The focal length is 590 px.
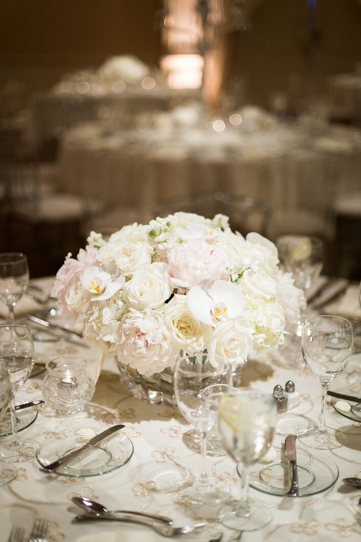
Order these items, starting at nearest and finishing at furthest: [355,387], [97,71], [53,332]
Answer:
[355,387] < [53,332] < [97,71]

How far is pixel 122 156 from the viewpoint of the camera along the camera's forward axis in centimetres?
377

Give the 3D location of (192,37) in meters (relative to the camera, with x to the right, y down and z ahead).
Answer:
(0.18, -3.34, 8.50)

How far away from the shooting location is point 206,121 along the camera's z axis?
14.5 ft

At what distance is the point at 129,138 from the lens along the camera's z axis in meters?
4.11

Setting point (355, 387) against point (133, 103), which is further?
point (133, 103)

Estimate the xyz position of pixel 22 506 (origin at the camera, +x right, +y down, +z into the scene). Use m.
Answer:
(-0.26, 0.38, 0.96)

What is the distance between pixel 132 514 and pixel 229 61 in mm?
9301

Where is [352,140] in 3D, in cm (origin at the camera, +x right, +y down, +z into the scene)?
(119, -90, 413)

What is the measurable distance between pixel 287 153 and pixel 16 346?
2.92m

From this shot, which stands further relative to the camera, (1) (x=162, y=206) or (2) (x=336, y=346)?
(1) (x=162, y=206)

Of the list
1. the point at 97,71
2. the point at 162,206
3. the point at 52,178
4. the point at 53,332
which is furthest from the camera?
the point at 97,71

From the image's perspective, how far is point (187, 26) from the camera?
9.17m

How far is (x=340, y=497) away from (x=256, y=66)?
9071 mm

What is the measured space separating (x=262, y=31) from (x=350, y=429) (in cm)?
893

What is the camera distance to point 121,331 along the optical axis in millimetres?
1146

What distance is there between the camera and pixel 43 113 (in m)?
6.14

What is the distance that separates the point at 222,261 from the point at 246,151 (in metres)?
2.75

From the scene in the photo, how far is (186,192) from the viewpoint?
12.2 ft

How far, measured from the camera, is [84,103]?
6118mm

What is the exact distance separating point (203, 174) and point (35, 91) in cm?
479

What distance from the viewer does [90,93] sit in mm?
6060

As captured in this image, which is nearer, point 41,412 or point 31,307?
point 41,412
